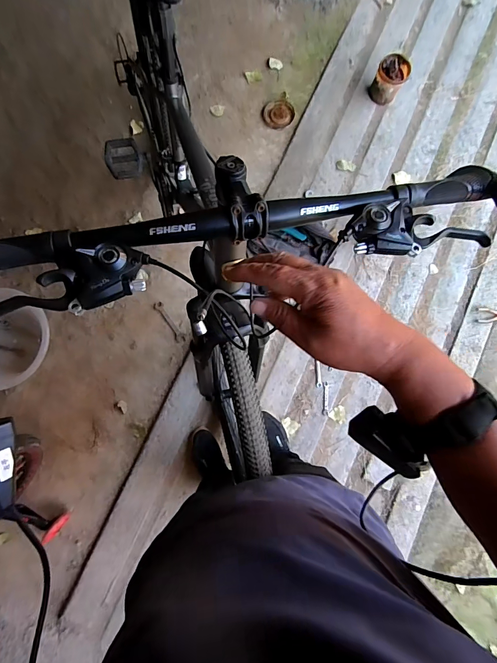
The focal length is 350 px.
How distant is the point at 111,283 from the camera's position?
0.322m

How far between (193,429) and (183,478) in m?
0.174

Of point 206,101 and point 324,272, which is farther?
point 206,101

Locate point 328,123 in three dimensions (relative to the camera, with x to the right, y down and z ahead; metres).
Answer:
(0.315, -0.819, 1.377)

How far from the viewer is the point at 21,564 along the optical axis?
3.932 ft

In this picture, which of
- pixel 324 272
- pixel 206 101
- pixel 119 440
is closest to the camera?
pixel 324 272

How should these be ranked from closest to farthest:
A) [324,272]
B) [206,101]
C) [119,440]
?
1. [324,272]
2. [119,440]
3. [206,101]

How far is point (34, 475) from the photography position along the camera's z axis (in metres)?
1.201

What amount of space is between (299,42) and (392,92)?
1.439 ft

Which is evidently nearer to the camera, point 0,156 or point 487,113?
point 0,156

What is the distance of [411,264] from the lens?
128.0 centimetres

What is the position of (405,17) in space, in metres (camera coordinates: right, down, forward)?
(0.656, -1.314, 1.462)

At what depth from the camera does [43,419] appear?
122.2 centimetres

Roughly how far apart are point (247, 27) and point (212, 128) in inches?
18.02

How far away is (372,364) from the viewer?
0.269m

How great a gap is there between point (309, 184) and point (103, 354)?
1.020m

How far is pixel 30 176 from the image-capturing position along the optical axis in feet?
4.220

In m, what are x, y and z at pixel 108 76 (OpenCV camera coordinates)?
(-0.548, -0.996, 1.364)

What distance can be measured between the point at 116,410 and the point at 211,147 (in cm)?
106.7

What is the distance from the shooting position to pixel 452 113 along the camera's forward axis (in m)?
1.421

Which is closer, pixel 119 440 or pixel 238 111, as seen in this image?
pixel 119 440

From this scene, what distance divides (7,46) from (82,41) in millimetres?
272

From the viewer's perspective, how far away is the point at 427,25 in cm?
145.7
